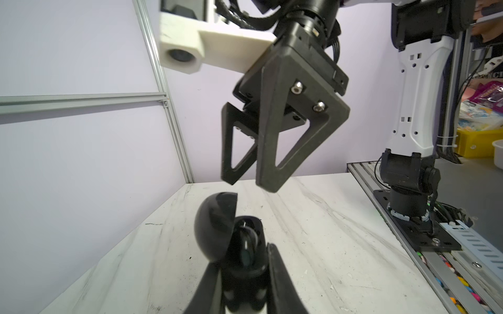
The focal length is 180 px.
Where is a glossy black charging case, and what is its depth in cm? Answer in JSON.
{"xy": [215, 225], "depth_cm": 8.3}
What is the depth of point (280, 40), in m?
0.123
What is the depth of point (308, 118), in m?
0.132
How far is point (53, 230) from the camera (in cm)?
40.8
